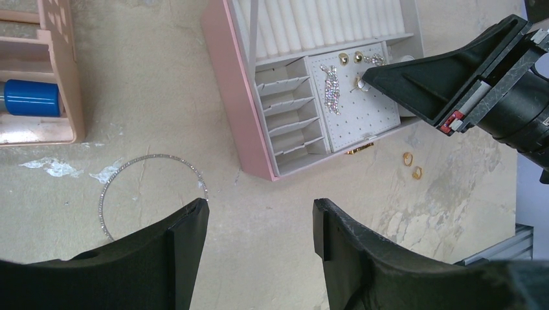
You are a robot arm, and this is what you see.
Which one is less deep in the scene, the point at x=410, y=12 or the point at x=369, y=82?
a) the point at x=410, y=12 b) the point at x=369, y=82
b
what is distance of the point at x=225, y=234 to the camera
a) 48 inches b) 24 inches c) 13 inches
c
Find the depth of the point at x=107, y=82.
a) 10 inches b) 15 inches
a
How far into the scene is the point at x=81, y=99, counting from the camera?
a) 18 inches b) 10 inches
b
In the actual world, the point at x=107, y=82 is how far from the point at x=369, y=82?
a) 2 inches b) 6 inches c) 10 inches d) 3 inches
c
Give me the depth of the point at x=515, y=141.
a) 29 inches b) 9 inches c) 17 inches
b
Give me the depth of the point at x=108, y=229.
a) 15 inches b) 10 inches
b
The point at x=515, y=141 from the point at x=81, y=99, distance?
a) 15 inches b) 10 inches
a
